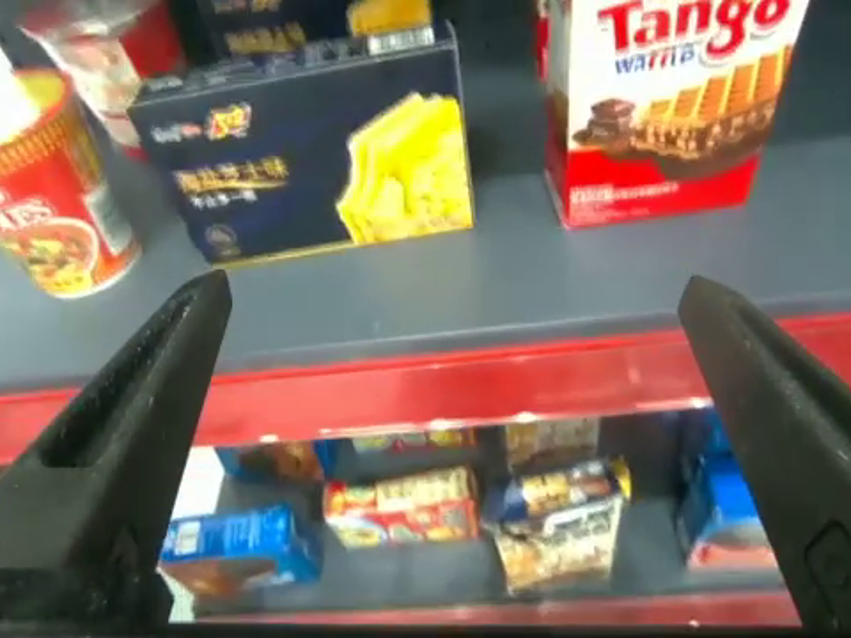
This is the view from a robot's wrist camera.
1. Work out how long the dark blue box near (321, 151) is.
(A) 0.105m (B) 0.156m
(B) 0.156m
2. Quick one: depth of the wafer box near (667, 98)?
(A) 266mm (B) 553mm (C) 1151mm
(A) 266mm
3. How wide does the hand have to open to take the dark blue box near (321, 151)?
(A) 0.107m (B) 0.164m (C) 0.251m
(A) 0.107m
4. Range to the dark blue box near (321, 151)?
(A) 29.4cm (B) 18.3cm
(A) 29.4cm
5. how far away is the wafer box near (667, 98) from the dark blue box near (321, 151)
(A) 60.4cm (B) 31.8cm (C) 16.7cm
(C) 16.7cm
